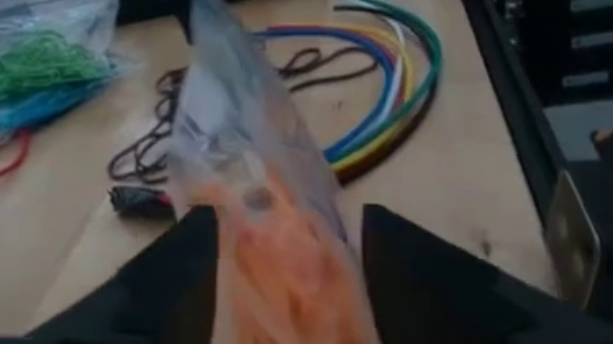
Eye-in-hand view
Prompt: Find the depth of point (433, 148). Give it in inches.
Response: 12 in.

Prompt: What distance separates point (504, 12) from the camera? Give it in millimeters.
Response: 538 mm.

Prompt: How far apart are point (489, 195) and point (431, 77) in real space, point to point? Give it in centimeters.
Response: 11 cm.

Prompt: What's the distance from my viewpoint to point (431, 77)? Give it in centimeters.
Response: 36 cm.

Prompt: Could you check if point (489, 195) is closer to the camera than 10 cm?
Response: Nope.

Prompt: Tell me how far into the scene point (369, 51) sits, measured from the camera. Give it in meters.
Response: 0.42 m.

